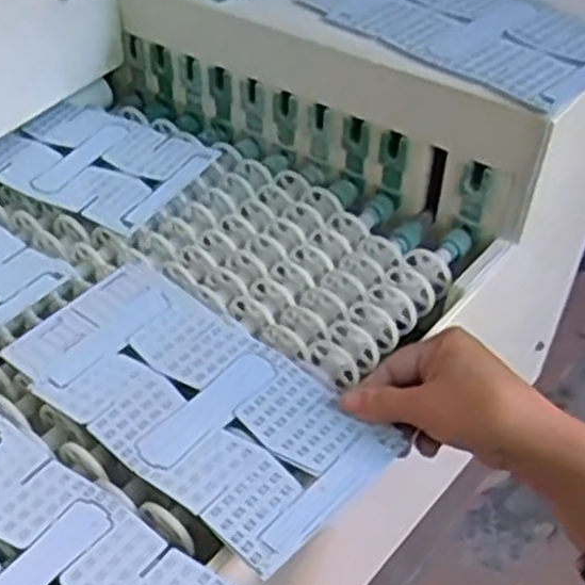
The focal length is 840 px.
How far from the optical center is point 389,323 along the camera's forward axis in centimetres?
61.1

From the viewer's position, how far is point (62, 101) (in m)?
0.806

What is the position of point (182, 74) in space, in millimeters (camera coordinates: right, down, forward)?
(-104, -198, 804)

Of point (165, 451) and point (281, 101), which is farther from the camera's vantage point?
point (281, 101)

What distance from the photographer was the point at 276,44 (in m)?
0.718

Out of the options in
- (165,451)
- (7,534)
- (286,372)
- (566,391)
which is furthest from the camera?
(566,391)

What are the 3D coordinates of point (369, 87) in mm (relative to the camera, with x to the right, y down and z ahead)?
(56, -154, 689)

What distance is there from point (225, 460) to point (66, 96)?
1.460ft

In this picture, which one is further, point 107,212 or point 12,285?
point 107,212

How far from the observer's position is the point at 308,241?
2.208ft

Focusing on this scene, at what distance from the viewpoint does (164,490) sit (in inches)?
18.76

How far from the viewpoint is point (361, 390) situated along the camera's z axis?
525 mm

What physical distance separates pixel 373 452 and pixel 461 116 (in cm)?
27.3

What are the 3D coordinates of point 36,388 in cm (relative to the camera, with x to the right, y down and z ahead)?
(-16.7, 6.2, 53.2)

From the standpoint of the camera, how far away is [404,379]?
525 millimetres

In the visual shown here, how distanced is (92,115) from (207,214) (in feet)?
0.587

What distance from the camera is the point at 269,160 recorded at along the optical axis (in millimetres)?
763

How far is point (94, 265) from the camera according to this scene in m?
0.654

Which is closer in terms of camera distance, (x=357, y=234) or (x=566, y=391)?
(x=357, y=234)

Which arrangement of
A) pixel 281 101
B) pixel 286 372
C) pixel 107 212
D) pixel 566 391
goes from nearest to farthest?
pixel 286 372, pixel 107 212, pixel 281 101, pixel 566 391

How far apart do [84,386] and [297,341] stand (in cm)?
15.2

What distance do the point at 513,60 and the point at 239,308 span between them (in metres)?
0.269

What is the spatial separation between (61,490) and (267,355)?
0.167m
